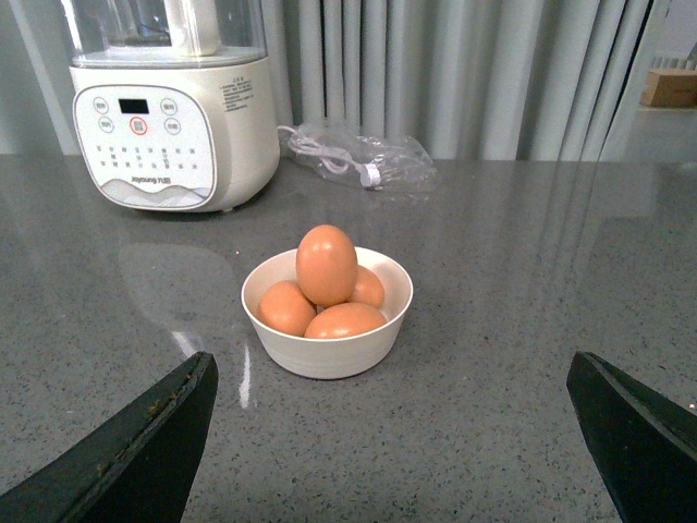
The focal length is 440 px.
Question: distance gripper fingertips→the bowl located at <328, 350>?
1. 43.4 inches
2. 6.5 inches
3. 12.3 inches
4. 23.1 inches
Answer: 2

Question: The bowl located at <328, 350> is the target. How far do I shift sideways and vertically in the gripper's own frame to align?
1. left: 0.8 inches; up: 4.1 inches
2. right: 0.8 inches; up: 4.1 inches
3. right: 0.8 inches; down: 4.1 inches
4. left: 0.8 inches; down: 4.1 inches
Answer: 4

